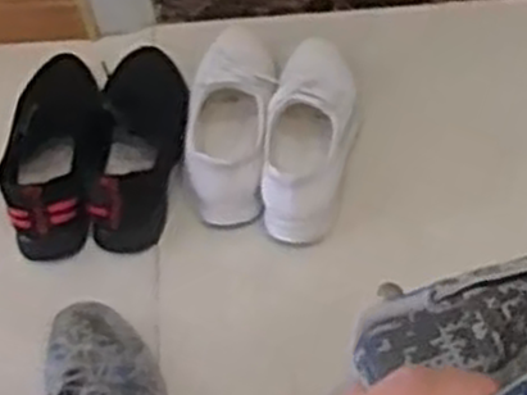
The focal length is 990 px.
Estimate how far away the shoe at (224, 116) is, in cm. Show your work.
Opposite edges: (240, 27), (216, 228)
True span across the line of sight ≈ 21.9 cm
Apparent span = sqrt((240 - 216)^2 + (228 - 27)^2) = 202 px
Distance = focal length * true span / apparent span = 990 * 21.9 / 202 = 107.3 cm
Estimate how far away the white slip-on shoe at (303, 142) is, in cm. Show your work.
Opposite edges: (318, 38), (299, 246)
True span across the line of sight ≈ 22.3 cm
Apparent span = sqrt((318 - 299)^2 + (246 - 38)^2) = 209 px
Distance = focal length * true span / apparent span = 990 * 22.3 / 209 = 105.6 cm
